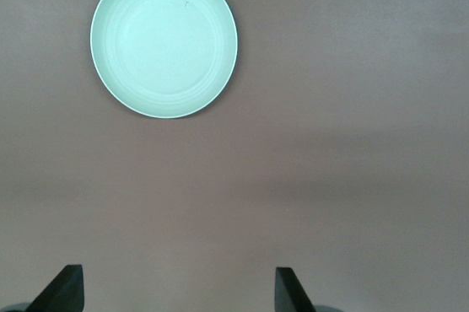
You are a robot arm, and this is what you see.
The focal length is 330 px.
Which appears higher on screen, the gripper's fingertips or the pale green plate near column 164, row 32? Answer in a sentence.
The pale green plate near column 164, row 32 is higher in the photo.
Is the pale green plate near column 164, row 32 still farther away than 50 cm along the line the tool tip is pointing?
no
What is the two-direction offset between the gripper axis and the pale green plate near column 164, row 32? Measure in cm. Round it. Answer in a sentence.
The lateral and vertical move bringing the gripper in line with the pale green plate near column 164, row 32 is 5 cm to the left and 21 cm up.
